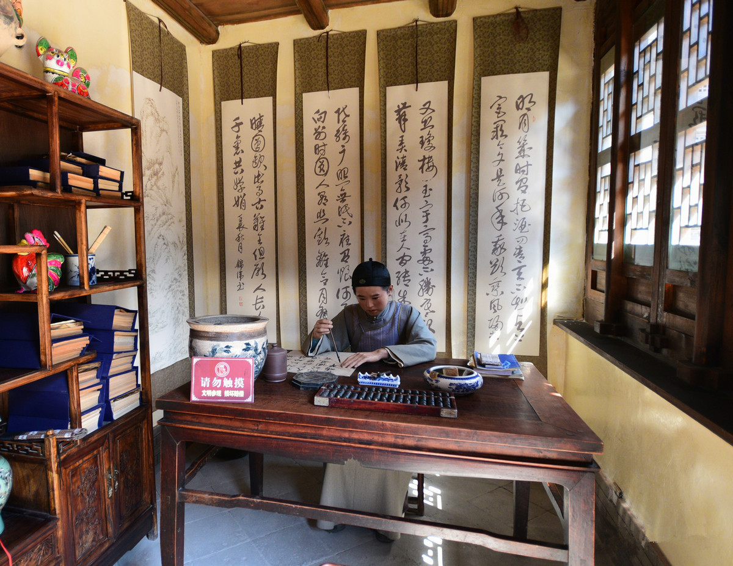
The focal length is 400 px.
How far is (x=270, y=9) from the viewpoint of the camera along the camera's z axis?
319 cm

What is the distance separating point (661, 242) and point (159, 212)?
3.14 metres

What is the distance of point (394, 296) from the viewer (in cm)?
318

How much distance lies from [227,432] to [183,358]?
2047 millimetres

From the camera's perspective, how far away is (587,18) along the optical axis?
2.83 metres

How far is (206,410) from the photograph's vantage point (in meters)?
1.51

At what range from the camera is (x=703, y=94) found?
160cm

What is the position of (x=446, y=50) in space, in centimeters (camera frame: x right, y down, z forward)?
(60, -175, 299)

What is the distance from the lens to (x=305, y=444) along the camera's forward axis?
56.2 inches

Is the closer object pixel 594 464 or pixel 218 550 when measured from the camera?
pixel 594 464

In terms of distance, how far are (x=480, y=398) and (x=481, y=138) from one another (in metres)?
2.11

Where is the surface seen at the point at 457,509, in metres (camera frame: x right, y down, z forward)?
(0.54, 1.35, 2.36)

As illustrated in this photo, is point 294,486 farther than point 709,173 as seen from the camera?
Yes

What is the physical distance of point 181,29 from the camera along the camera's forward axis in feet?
10.5

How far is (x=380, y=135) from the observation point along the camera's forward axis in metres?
3.17

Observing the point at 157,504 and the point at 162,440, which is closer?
the point at 162,440

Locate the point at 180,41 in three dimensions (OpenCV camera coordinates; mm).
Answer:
(-1498, -1944, 3195)

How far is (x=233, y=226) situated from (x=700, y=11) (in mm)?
3194

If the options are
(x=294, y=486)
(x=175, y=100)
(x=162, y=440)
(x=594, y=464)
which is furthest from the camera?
(x=175, y=100)

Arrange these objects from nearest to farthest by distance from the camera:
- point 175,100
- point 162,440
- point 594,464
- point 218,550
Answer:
point 594,464
point 162,440
point 218,550
point 175,100

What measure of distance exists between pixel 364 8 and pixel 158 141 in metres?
1.89

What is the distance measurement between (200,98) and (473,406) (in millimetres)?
3394

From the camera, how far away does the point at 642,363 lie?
1.89 meters
